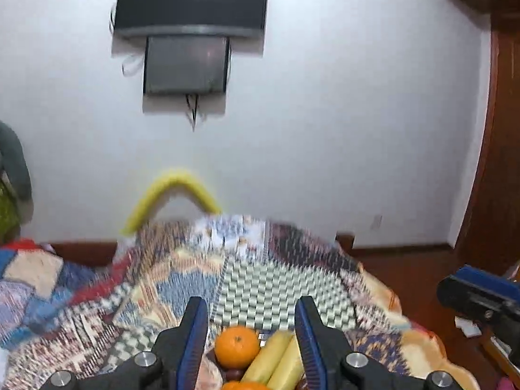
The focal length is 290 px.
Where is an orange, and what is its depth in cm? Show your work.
Location: (237, 345)
Edges: (214, 347), (260, 347)
Apparent span = 260 - 214 = 46 px
Real span ~ 6.4 cm
Distance from the camera = focal length * real span / apparent span = 290 * 6.4 / 46 = 40.3 cm
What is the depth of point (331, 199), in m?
1.69
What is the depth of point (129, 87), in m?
1.21
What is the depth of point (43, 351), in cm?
32.7
